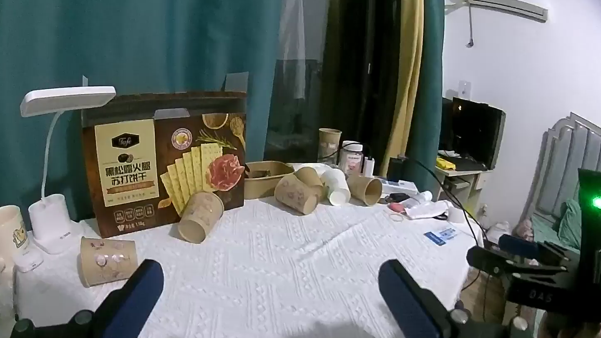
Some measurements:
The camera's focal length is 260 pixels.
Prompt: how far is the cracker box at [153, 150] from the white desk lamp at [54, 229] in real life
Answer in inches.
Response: 10.4 in

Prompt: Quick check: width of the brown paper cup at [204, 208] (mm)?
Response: 63 mm

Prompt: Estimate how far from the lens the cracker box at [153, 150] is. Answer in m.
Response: 0.433 m

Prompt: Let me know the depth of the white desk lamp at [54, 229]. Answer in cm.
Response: 36.1 cm

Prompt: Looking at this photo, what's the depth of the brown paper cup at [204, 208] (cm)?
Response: 45.8 cm

